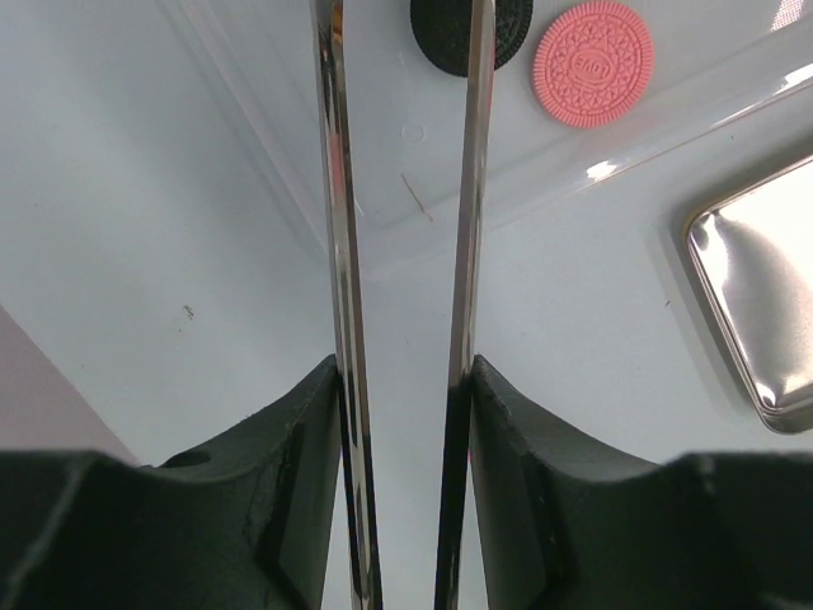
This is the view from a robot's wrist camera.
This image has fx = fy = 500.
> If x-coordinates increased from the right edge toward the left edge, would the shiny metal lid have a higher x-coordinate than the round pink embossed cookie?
No.
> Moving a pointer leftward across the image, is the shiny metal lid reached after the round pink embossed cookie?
No.
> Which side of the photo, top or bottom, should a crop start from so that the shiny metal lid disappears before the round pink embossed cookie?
Bottom.
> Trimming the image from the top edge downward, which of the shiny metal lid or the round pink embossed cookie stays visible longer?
The shiny metal lid.
